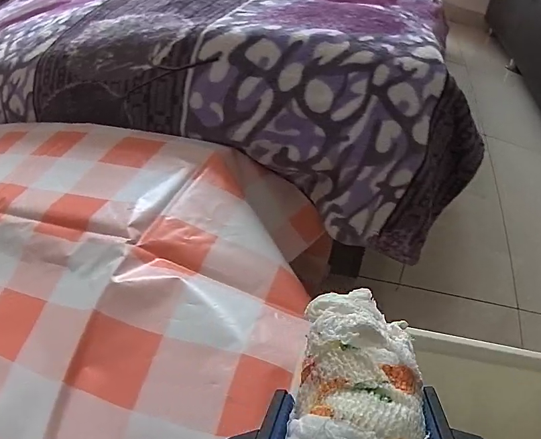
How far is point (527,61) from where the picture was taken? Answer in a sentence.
Along the camera's viewing axis, point (527,61) is 119.9 centimeters out.

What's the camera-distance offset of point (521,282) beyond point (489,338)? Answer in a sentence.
The camera's distance to point (521,282) is greater than its distance to point (489,338) by 8.2 centimeters.

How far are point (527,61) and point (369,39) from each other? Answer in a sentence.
Point (527,61) and point (369,39) are 114.8 centimeters apart.

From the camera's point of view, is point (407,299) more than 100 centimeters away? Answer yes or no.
No.

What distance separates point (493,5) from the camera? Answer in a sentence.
The distance between the camera and point (493,5) comes out to 174.8 centimeters.

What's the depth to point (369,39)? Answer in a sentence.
The camera depth at point (369,39) is 43.9 centimeters.

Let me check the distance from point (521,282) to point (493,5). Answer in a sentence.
The distance from point (521,282) to point (493,5) is 183.9 centimeters.

